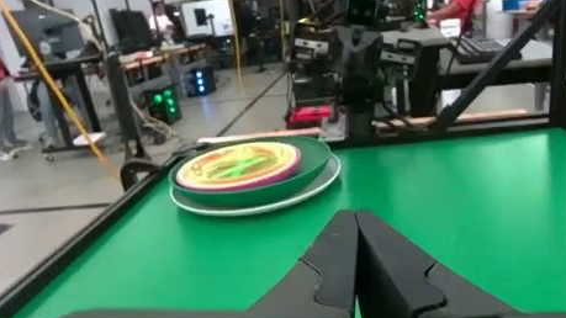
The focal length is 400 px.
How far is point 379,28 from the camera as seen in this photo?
581 mm

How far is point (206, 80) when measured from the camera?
5318 millimetres

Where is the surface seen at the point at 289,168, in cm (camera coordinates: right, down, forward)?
(1.0, 1.4, 59.0)

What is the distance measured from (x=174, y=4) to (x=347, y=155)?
16.535ft

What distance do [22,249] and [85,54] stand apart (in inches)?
79.86

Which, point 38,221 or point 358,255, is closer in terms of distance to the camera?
point 358,255

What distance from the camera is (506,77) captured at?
0.948m

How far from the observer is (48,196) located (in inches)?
134.66

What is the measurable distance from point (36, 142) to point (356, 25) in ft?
17.956

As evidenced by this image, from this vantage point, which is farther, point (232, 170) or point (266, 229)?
point (232, 170)

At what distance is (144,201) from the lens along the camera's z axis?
2.122ft

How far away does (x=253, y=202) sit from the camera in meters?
0.537

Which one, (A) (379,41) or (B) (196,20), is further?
(B) (196,20)

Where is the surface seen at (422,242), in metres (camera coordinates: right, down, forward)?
(0.146, 0.087, 0.406)

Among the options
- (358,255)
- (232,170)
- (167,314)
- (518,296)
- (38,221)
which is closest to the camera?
(167,314)

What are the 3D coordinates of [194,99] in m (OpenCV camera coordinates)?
(-1.153, -0.785, 5.396)

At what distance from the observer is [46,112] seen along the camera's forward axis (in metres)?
4.527

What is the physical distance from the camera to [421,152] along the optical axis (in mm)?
653

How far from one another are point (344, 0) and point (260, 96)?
14.044 ft

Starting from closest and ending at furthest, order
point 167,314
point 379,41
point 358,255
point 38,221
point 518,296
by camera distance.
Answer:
point 167,314, point 358,255, point 518,296, point 379,41, point 38,221

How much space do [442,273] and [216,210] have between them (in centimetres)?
48.5

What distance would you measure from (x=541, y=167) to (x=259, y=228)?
0.398 m

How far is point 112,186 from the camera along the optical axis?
341.3cm
